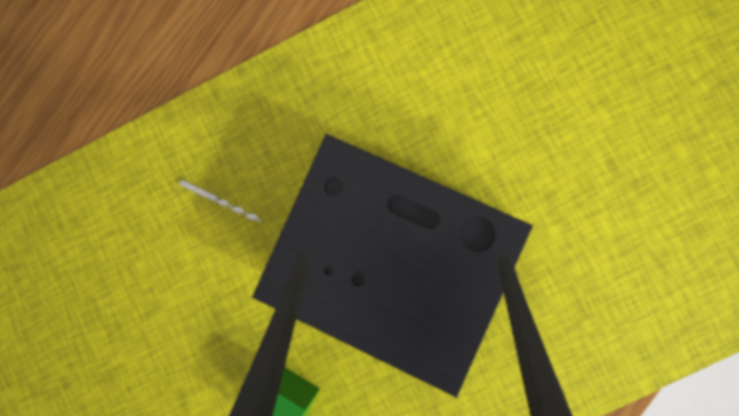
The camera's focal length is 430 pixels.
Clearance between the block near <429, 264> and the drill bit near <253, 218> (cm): 3
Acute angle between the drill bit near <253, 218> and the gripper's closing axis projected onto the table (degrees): 24
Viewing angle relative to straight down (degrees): 10
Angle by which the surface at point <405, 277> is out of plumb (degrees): 90
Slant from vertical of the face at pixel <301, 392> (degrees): 0
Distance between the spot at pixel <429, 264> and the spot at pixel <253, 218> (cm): 12
